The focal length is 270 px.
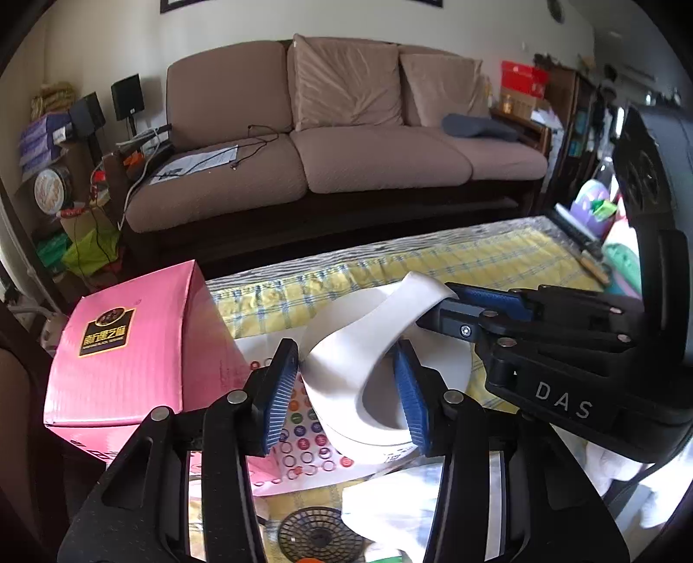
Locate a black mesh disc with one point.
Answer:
(321, 537)

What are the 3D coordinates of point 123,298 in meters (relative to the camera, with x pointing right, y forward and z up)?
(-0.122, 0.110, -0.011)

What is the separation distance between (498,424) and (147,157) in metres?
1.256

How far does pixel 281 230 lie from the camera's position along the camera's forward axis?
907 mm

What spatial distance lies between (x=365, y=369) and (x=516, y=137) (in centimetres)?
145.9

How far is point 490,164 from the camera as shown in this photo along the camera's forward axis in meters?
0.919

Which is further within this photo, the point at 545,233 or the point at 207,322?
the point at 545,233

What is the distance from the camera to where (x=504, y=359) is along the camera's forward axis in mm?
69

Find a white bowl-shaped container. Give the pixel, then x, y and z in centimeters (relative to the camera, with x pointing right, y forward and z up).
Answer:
(355, 360), at (0.4, 10.1, -3.2)

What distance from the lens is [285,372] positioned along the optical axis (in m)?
0.094

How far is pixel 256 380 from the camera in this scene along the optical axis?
87 millimetres

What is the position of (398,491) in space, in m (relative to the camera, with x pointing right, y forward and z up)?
(0.035, 0.132, -0.139)

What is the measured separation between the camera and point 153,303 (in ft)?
0.347

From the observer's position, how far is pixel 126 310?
102 mm

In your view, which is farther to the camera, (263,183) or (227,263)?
(227,263)

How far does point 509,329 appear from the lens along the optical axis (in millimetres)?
82

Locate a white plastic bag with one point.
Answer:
(390, 511)

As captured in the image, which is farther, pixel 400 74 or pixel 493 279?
pixel 400 74

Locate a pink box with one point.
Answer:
(130, 355)

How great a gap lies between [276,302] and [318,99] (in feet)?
3.510

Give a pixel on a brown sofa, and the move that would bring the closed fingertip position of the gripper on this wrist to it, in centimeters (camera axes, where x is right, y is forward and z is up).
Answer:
[347,165], offset (0.9, 65.5, 39.2)

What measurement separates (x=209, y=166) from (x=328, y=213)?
1.429 ft
